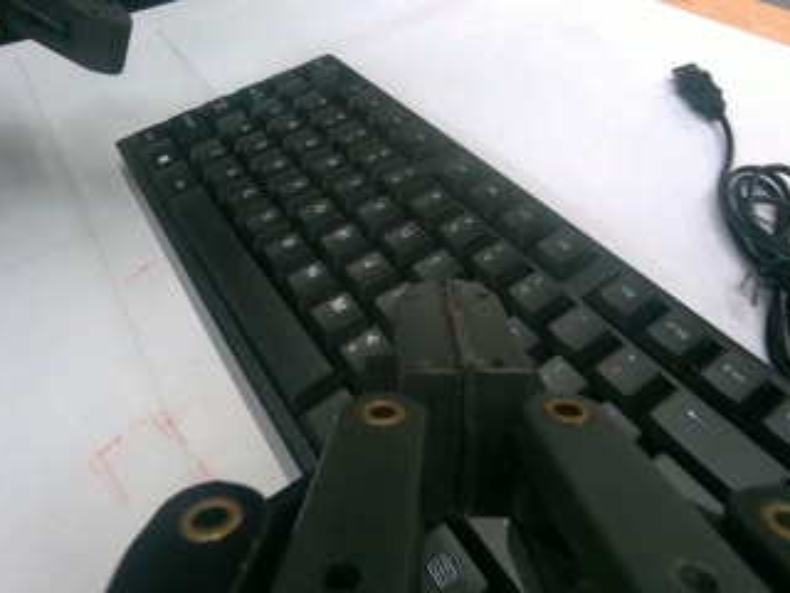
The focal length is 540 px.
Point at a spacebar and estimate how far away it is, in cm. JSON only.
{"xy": [297, 369], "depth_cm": 16.6}
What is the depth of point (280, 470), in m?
0.16
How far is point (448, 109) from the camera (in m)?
0.29
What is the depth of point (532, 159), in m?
0.26
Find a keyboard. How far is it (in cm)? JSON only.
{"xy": [319, 203], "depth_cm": 21.3}
